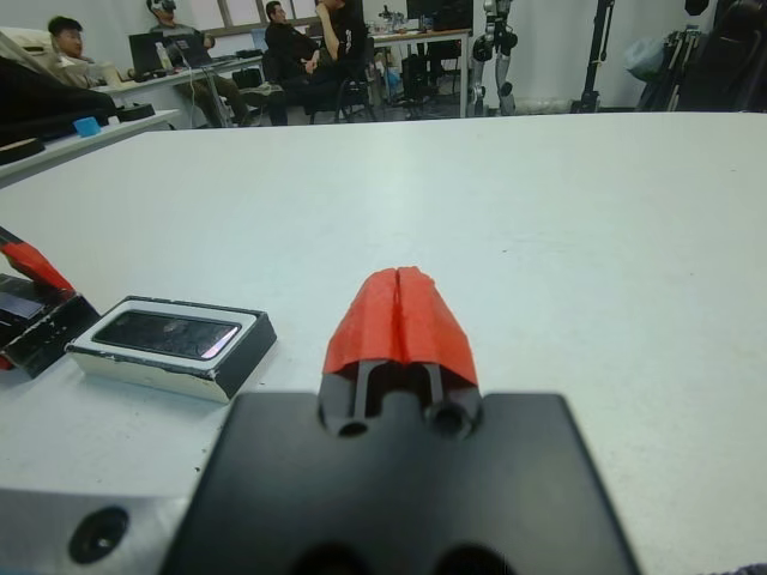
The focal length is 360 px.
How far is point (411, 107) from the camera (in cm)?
321.1
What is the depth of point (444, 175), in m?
0.410
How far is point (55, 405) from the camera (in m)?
0.189
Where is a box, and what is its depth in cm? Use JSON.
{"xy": [180, 364], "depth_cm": 17.5}
